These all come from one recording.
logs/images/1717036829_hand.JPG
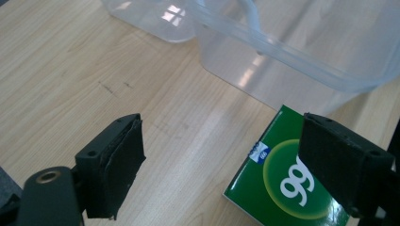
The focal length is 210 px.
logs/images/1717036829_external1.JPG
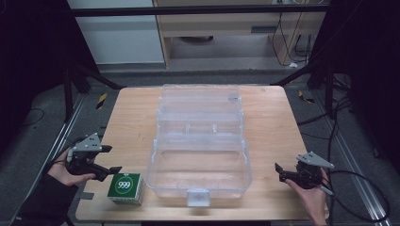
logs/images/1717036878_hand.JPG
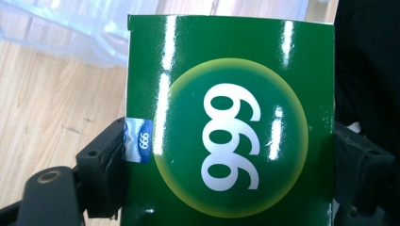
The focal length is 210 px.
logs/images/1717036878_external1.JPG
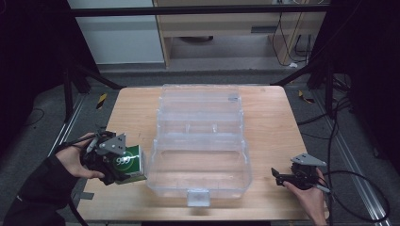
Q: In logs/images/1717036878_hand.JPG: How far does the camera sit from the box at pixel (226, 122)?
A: 73 millimetres
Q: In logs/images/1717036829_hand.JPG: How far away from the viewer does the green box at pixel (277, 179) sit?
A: 145 millimetres
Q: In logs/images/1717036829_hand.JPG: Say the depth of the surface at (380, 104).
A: 247 millimetres
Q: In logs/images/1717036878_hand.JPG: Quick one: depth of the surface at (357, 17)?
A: 279 millimetres
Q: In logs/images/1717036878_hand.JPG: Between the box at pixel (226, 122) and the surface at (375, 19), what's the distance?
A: 321 millimetres
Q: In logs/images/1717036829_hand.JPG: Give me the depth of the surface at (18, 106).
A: 277 millimetres
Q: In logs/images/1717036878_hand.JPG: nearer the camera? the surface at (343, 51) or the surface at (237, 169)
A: the surface at (237, 169)
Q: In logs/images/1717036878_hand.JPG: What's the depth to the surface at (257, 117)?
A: 73 millimetres
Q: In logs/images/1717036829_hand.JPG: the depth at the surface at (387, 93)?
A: 252 millimetres
